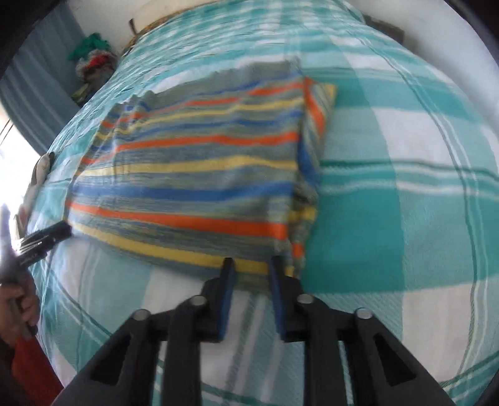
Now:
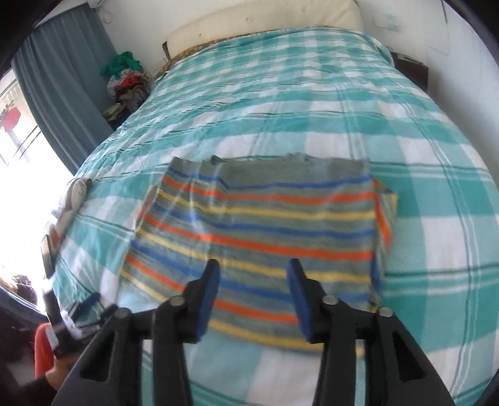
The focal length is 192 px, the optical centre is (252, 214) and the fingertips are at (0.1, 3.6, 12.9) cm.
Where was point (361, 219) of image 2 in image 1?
[284, 105]
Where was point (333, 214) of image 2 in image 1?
[248, 106]
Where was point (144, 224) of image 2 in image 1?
[80, 166]
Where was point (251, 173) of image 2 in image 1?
[174, 94]
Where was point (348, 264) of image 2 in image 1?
[261, 148]
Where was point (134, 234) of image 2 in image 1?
[72, 178]
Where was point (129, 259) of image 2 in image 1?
[67, 203]
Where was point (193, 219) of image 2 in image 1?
[115, 145]
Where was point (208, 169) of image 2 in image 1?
[135, 99]
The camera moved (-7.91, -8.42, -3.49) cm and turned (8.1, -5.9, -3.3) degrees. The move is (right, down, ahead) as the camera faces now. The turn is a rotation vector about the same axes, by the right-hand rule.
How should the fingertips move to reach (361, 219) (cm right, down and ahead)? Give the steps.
Same point in image 1: (284, 105)
Lens distortion: too large to triangulate
Depth by eye ≈ 20.6 cm
Right of the camera ≈ 13.3 cm
Down from the camera ≈ 0.5 cm
From the fingertips = (right, down, depth) − fingertips = (13.3, 0.5, 20.6) − (0.1, 3.6, 12.9) = (13.2, -3.1, 7.7) cm
If I closed now, would that point be between the fingertips? no
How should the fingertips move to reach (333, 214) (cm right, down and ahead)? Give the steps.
Same point in image 1: (248, 106)
Lens distortion: too large to triangulate
Depth by eye ≈ 22.2 cm
Right of the camera ≈ 10.0 cm
Down from the camera ≈ -0.1 cm
From the fingertips = (right, down, depth) − fingertips = (10.0, -0.1, 22.2) − (0.1, 3.6, 12.9) = (9.9, -3.7, 9.3) cm
If I closed now, would that point be between the fingertips? no
